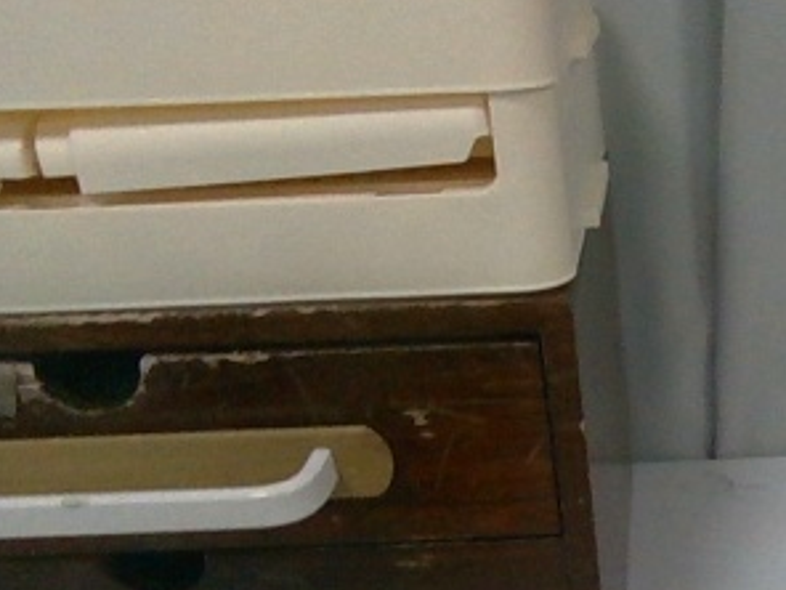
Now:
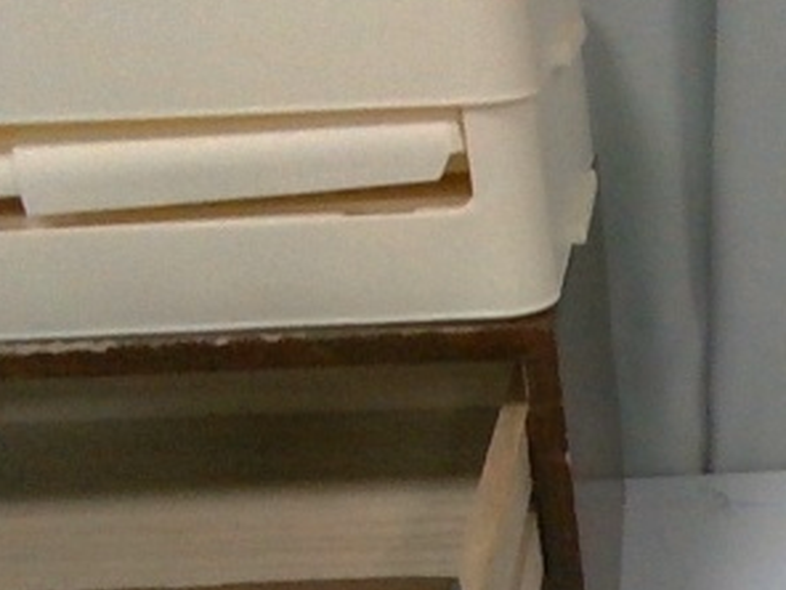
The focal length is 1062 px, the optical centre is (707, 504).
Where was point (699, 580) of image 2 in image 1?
[704, 559]
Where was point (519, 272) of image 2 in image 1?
[538, 249]
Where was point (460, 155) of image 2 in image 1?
[485, 139]
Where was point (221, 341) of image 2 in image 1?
[259, 313]
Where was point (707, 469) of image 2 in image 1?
[712, 454]
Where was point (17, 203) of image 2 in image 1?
[72, 182]
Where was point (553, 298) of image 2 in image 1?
[570, 275]
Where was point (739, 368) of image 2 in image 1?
[743, 355]
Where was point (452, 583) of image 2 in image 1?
moved
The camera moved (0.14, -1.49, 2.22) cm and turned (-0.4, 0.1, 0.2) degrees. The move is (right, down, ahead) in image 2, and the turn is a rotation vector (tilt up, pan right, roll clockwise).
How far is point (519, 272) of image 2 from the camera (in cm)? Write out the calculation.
Same point in image 1: (538, 249)
Lens distortion: small
Corrected for the turn = (538, 249) rotated by (0.4, -0.1, -0.2) degrees = (535, 242)
Shift in y = 242 - 272 = -30 px
Pixels from centre = 242 - 504 = -262 px
Depth = (focal length * move down - pixels from centre * move ahead) / shift = (1062 * (-1.49) - (-262) * 2.22) / (-30) = (-1582.38 - (-581.64)) / (-30) = -1000.74 / (-30) = 33.4 cm
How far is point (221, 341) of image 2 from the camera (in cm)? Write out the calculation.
Same point in image 1: (259, 313)
Lens distortion: small
Corrected for the turn = (259, 313) rotated by (0.4, -0.1, -0.2) degrees = (256, 307)
Shift in x = 256 - 221 = 35 px
Pixels from centre = 256 - 707 = -451 px
Depth = (focal length * move right - pixels from centre * move ahead) / shift = (1062 * 0.14 - (-451) * 2.22) / 35 = (148.68 - (-1001.22)) / 35 = 1149.9 / 35 = 32.9 cm
